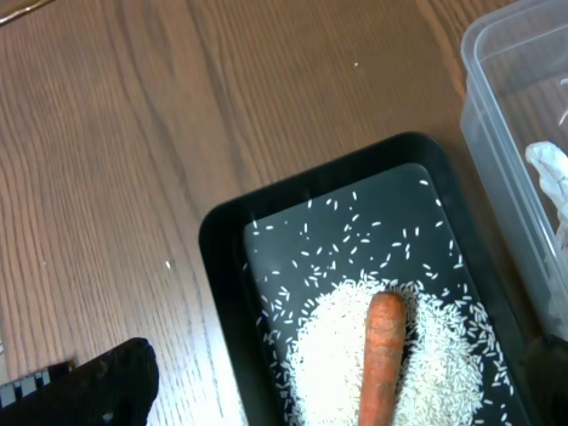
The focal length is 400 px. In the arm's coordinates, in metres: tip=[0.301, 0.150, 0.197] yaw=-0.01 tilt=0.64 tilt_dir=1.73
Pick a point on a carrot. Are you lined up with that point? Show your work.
Carrot: pixel (385, 325)
Spot straight below the gripper: (369, 313)
Offset right in the image ≈ 0.011 m
Offset up in the image ≈ -0.008 m
Image right, in the arm's axes = (cos(yaw), sin(yaw)) = (cos(-0.01), sin(-0.01)) = (1.000, -0.010)
Image up, in the arm's axes = (-sin(yaw), cos(yaw)) = (0.010, 1.000)
Move = offset right × image right + offset up × image up = 0.011 × (1.000, -0.010) + (-0.008) × (0.010, 1.000) = (0.011, -0.008) m
Goal = tip + move = (0.301, 0.150) + (0.011, -0.008) = (0.312, 0.142) m
Distance to move = √(0.011² + (-0.008)²) = 0.014 m
Lined up (within 0.02 m)? 0.014 < 0.02, so yes
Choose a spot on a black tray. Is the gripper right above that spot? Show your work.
Black tray: pixel (250, 250)
Spot straight below the gripper: (369, 313)
Offset right in the image ≈ -0.096 m
Offset up in the image ≈ 0.046 m
Image right, in the arm's axes = (cos(yaw), sin(yaw)) = (cos(-0.01), sin(-0.01)) = (1.000, -0.010)
Image up, in the arm's axes = (-sin(yaw), cos(yaw)) = (0.010, 1.000)
Move = offset right × image right + offset up × image up = -0.096 × (1.000, -0.010) + 0.046 × (0.010, 1.000) = (-0.096, 0.047) m
Goal = tip + move = (0.301, 0.150) + (-0.096, 0.047) = (0.205, 0.197) m
Distance to move = √((-0.096)² + 0.047²) = 0.107 m
Lined up (within 0.02 m)? 0.107 ≥ 0.02, so no
